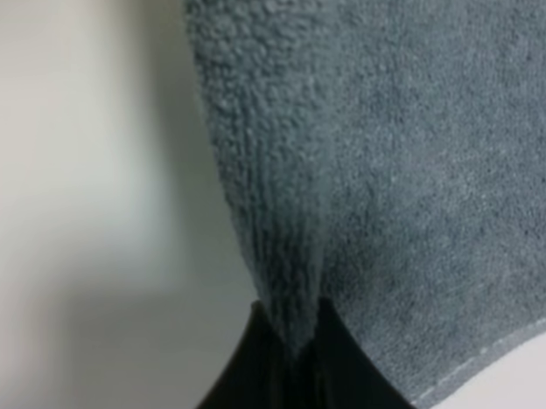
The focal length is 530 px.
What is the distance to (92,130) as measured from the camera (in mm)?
155

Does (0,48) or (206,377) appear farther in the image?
(206,377)

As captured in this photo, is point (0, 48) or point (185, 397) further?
point (185, 397)

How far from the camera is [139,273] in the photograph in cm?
17.4

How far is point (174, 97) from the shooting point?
0.500 ft

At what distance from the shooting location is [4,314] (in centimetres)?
17.5

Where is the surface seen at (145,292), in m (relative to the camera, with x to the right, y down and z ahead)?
(-0.042, 0.029, 0.177)

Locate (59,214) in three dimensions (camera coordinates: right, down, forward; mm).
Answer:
(-65, 3, 163)

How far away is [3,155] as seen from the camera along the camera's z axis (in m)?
0.155

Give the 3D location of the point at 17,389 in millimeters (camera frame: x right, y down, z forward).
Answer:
(-89, 64, 187)

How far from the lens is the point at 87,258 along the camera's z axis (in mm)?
170

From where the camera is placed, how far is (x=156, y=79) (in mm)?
150

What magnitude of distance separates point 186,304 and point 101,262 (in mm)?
31

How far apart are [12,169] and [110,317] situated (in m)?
0.057

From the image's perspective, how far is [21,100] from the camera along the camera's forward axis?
149 mm

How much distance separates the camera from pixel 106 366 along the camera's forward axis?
0.186 metres

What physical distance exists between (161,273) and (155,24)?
0.078m

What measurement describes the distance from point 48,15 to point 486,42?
121 mm

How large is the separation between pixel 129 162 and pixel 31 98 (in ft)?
0.103

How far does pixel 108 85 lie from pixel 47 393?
0.366 ft
